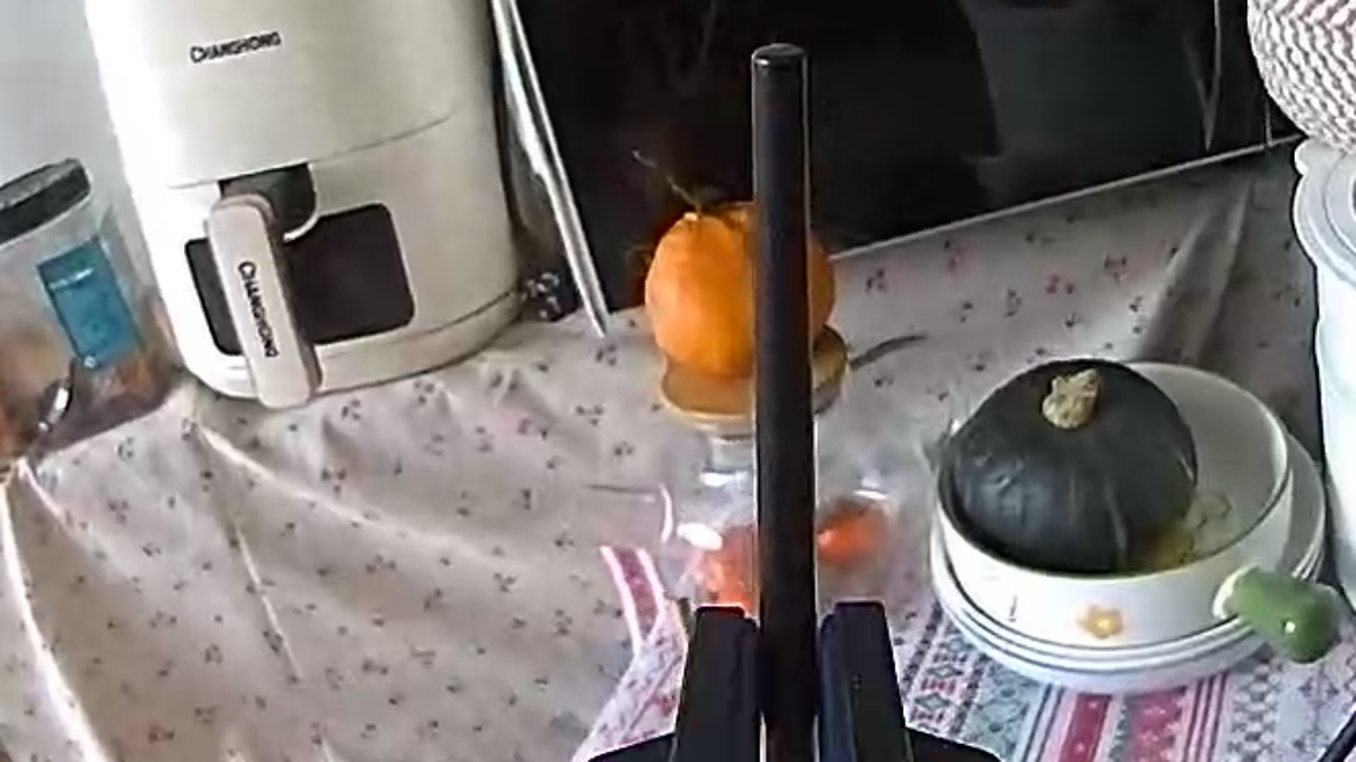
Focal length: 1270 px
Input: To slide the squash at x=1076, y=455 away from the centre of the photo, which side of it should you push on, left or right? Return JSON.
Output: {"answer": "left"}
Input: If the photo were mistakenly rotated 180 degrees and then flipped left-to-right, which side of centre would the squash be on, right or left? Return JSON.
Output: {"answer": "right"}
